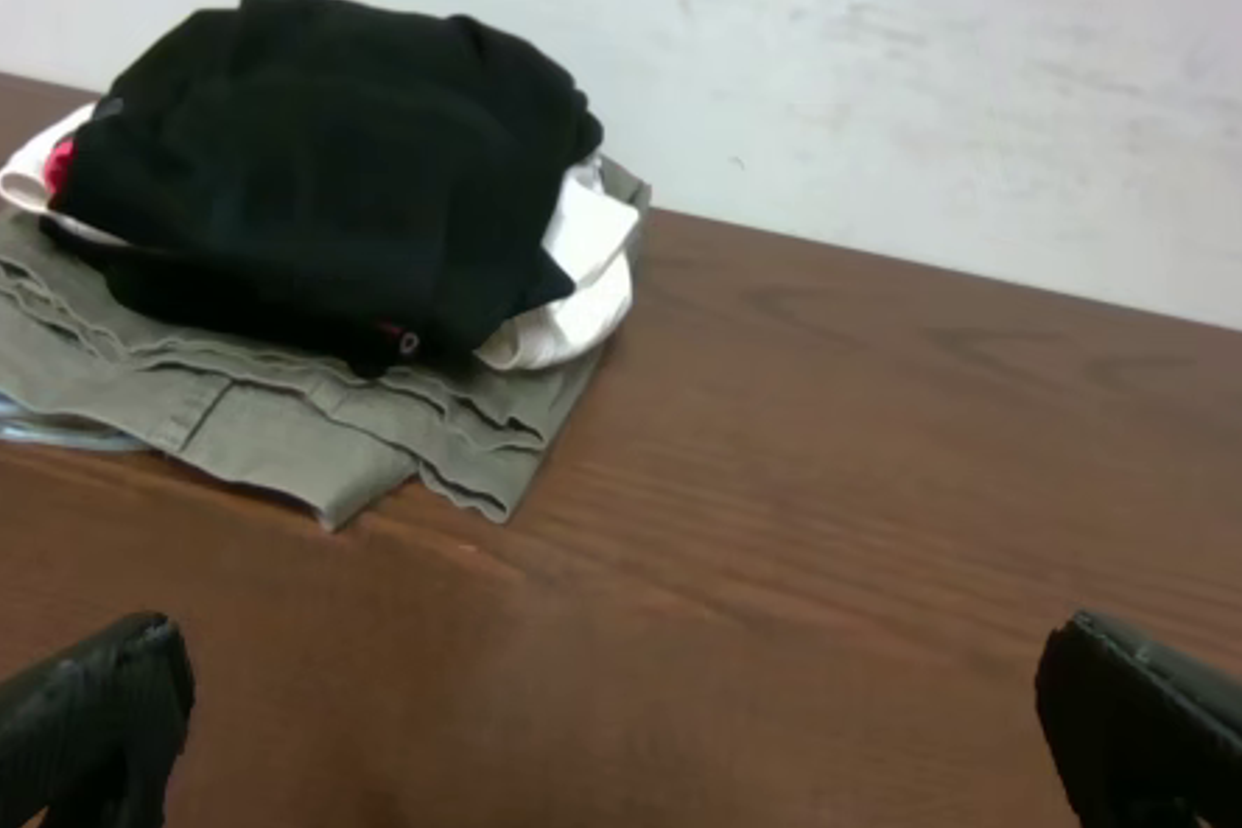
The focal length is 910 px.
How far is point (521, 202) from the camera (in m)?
0.36
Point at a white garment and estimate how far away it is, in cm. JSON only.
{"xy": [555, 334], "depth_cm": 37.6}
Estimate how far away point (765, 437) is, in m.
0.41
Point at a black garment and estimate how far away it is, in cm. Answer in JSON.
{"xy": [331, 144], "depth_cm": 34.9}
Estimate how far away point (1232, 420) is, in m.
0.51
